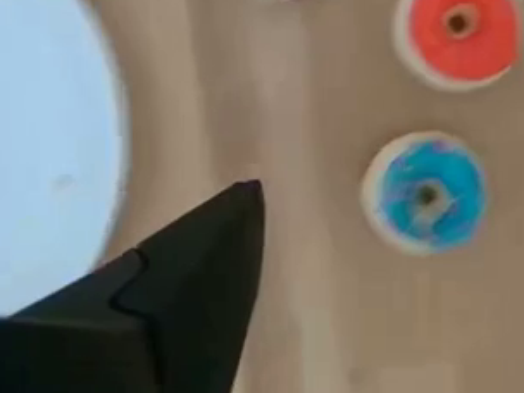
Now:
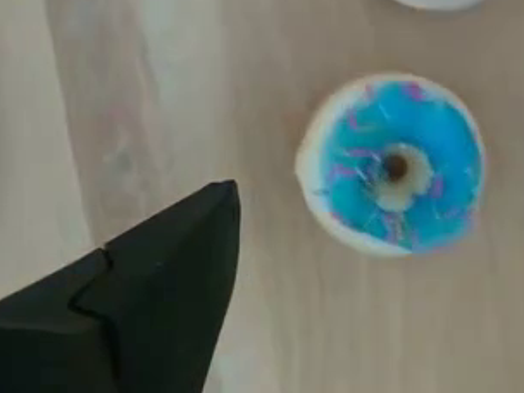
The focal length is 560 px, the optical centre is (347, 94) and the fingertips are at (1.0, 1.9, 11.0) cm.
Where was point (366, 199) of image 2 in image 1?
[407, 215]
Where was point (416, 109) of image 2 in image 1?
[442, 157]
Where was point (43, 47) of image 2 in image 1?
[196, 109]
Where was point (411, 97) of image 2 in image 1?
[438, 148]
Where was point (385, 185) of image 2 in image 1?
[419, 206]
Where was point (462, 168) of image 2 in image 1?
[472, 197]
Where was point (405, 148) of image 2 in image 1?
[434, 182]
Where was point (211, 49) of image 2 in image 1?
[305, 113]
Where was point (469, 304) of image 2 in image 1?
[474, 289]
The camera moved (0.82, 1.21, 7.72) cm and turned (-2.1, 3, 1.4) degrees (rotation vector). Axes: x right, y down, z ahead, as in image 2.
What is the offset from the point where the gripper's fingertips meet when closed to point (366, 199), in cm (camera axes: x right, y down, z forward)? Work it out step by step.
In image 1: (407, 215)
Lens distortion: small
Corrected for the turn = (407, 215) rotated by (2.1, -3, -1.4) degrees = (380, 192)
Shift in x = 380 - 366 = 14 px
Pixels from centre = 380 - 347 = 33 px
Depth = (focal length * move right - pixels from centre * move ahead) / shift = (560 * 0.82 - 33 * 7.72) / 14 = (459.2 - 254.76) / 14 = 204.44 / 14 = 14.6 cm
Right of the camera = (x - centre x) * depth / focal length = (366 - 347) * 14.6 / 560 = 0.5 cm
Down from the camera = (y - centre y) * depth / focal length = (199 - 94) * 14.6 / 560 = 2.7 cm
From the fingertips = (right, down, depth) - fingertips = (0.5, 2.7, 14.6) - (1.0, 1.9, 11.0) = (-0.5, 0.8, 3.6) cm
Between the fingers? no
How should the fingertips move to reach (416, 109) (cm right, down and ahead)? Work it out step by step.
In image 1: (442, 157)
Lens distortion: small
Corrected for the turn = (442, 157) rotated by (2.1, -3, -1.4) degrees = (413, 134)
Shift in y = 134 - 109 = 25 px
Pixels from centre = 134 - 94 = 40 px
Depth = (focal length * move down - pixels from centre * move ahead) / shift = (560 * 1.21 - 40 * 7.72) / 25 = (677.6 - 308.8) / 25 = 368.8 / 25 = 14.8 cm
Right of the camera = (x - centre x) * depth / focal length = (416 - 347) * 14.8 / 560 = 1.8 cm
Down from the camera = (y - centre y) * depth / focal length = (109 - 94) * 14.8 / 560 = 0.4 cm
From the fingertips = (right, down, depth) - fingertips = (1.8, 0.4, 14.8) - (1.0, 1.9, 11.0) = (0.8, -1.5, 3.8) cm
Between the fingers? no
